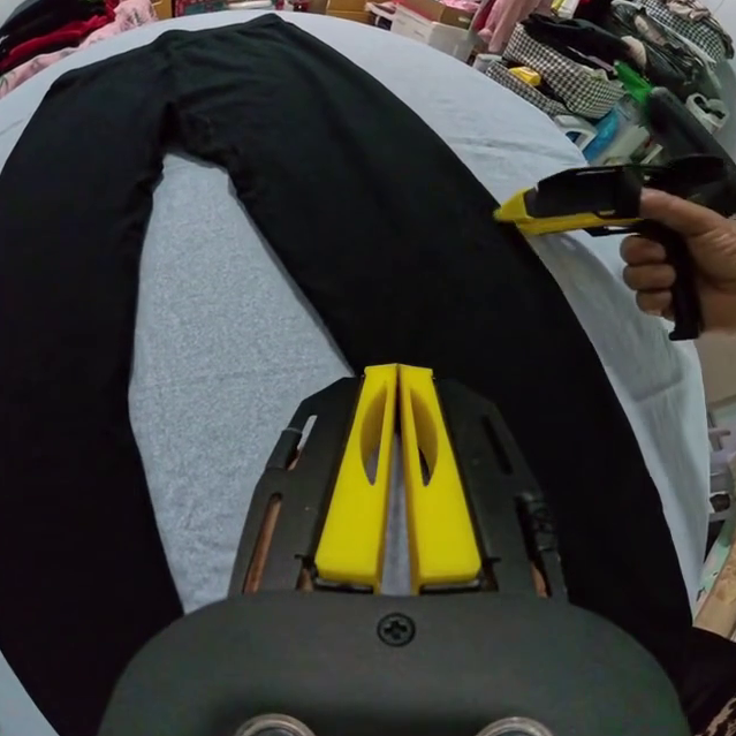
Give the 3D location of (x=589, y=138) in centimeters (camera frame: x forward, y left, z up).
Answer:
(117.9, -111.2, 120.9)

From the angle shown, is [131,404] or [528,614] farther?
[131,404]

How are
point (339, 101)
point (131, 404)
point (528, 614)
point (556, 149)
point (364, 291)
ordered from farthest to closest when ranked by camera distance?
point (556, 149) > point (339, 101) > point (364, 291) > point (131, 404) > point (528, 614)

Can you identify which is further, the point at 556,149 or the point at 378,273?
the point at 556,149

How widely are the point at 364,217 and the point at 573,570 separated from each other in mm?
353

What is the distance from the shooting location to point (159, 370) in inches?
8.00

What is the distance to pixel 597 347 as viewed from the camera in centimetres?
28.2

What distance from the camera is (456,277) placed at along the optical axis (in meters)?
0.27

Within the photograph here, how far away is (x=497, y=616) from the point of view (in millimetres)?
45

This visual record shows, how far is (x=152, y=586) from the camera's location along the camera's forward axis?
0.509 feet

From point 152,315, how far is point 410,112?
1.273ft

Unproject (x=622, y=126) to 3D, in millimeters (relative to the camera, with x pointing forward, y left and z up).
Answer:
(1128, -1363, 1364)

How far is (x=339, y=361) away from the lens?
23.0 cm

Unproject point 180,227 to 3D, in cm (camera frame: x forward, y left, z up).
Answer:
(24.2, 16.4, 12.1)

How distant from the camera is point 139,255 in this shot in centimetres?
22.6

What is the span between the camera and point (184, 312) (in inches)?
8.64

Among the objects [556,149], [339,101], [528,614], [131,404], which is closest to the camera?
[528,614]

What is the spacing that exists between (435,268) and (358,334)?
3.69 inches

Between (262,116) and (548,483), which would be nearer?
(548,483)

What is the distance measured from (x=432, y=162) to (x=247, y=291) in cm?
24.8

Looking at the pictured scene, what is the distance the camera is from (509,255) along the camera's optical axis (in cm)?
29.2

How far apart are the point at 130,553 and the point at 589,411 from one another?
379 millimetres

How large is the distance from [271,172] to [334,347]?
0.19m
